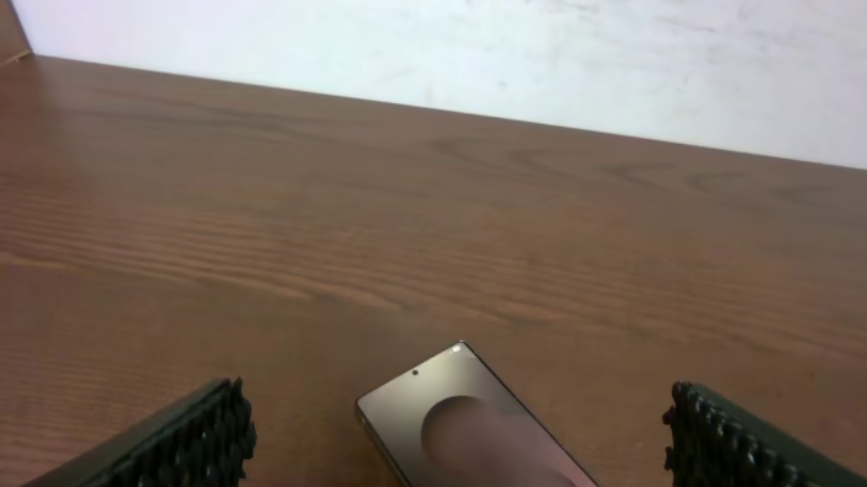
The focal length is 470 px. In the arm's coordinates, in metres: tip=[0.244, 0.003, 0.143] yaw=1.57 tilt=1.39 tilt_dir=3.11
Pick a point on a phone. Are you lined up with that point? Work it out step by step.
Phone: pixel (467, 445)
Where the gripper would land if lowered straight down: below the image
Error right in the image ≈ 0.020 m
Error up in the image ≈ 0.078 m
Image right, in the arm's axes = (cos(yaw), sin(yaw)) = (cos(1.57), sin(1.57)) = (0.001, 1.000)
Image up, in the arm's axes = (-sin(yaw), cos(yaw)) = (-1.000, 0.001)
Move = error right × image right + error up × image up = 0.020 × (0.001, 1.000) + 0.078 × (-1.000, 0.001) = (-0.078, 0.020) m
New position = tip + move = (0.244, 0.003) + (-0.078, 0.020) = (0.166, 0.023) m
Length of the move = √((-0.078)² + 0.020²) = 0.081 m
Lined up (within 0.02 m)? 0.081 ≥ 0.02, so no
